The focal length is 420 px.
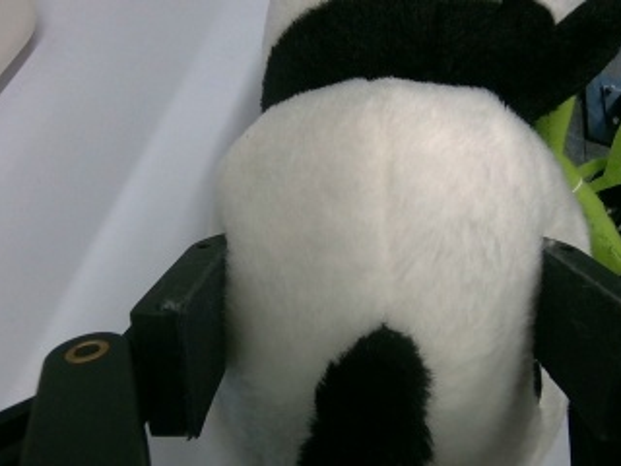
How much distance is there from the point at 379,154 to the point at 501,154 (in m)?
0.026

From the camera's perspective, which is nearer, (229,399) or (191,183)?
(229,399)

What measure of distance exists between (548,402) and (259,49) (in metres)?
0.255

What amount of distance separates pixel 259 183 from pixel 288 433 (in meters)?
0.050

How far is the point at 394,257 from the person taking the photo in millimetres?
75

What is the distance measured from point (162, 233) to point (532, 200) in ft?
0.578

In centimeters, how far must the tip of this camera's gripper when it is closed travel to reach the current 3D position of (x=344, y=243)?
3.8

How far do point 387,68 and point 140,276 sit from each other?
151mm

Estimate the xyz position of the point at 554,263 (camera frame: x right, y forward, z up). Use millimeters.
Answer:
(47, 78, -6)

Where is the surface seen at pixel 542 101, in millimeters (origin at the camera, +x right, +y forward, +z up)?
(68, 118, 38)

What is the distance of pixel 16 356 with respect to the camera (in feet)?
0.605

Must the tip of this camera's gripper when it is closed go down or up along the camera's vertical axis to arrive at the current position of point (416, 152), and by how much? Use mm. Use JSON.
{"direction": "up", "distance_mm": 23}

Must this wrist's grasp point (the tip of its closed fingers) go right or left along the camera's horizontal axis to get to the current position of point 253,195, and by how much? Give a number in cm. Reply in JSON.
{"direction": "left", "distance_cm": 3.0}

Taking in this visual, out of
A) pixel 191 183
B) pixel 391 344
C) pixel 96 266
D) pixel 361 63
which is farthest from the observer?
pixel 191 183

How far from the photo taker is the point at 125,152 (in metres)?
0.232

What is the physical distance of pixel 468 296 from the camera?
0.247 ft

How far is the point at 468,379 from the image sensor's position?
0.075 metres

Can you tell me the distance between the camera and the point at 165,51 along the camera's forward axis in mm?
264

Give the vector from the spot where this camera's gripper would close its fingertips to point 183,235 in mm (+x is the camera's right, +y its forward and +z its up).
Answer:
(-81, 102, 6)

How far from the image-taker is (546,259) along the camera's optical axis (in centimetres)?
8.1

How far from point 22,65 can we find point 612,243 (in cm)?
30.6

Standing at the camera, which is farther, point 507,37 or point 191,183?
point 191,183

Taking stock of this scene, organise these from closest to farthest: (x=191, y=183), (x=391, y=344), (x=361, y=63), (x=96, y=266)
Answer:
(x=391, y=344)
(x=361, y=63)
(x=96, y=266)
(x=191, y=183)

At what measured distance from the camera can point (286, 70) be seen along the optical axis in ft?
0.372

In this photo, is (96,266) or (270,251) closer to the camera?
(270,251)

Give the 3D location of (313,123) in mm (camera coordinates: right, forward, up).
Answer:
(1, 85, 22)

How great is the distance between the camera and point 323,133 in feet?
0.271
